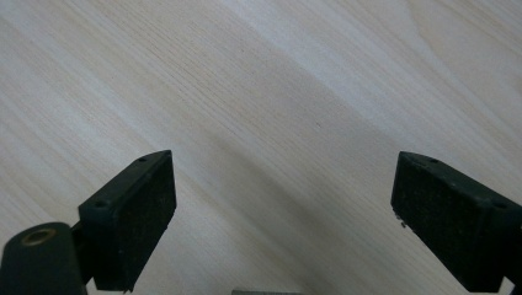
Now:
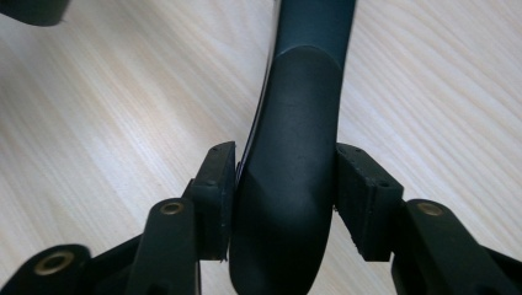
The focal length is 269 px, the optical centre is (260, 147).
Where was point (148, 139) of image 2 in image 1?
out of view
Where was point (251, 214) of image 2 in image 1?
moved
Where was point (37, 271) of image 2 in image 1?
on the gripper
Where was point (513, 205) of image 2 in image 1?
out of view
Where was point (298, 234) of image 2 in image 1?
moved
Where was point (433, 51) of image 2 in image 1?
out of view
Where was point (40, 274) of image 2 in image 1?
on the gripper
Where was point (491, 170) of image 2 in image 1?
out of view
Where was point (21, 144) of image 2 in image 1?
out of view
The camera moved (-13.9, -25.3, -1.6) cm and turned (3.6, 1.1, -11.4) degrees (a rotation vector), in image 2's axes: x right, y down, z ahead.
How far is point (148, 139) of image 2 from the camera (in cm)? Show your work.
Same point in image 1: out of view, so can't triangulate
Depth by eye ~ 19.1 cm
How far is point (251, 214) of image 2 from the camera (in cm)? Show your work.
Same point in image 1: it moved, so can't triangulate
Depth by eye ~ 8.3 cm
